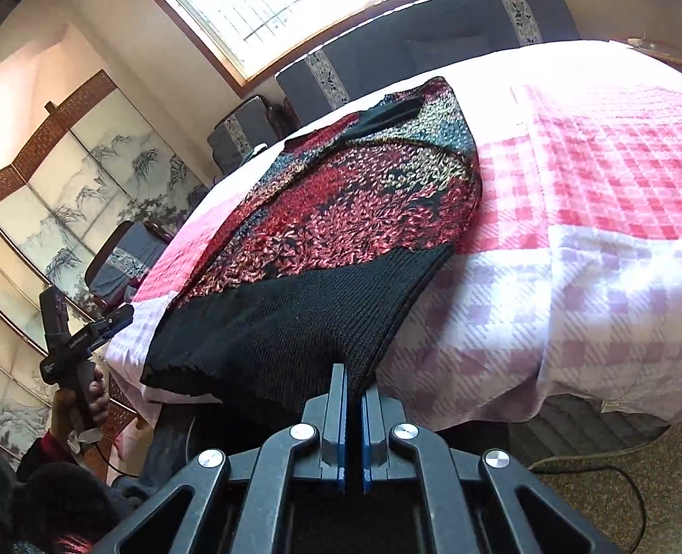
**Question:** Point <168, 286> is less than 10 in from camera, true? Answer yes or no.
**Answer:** No.

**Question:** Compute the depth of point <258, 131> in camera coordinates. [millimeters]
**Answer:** 1639 mm.

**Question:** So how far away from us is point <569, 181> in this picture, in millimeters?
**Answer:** 140 mm.

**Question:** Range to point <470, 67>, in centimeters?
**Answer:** 46.3 cm.

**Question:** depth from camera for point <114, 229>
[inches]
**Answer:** 65.6 in.

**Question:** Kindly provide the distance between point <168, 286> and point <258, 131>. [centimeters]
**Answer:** 144.3 cm.

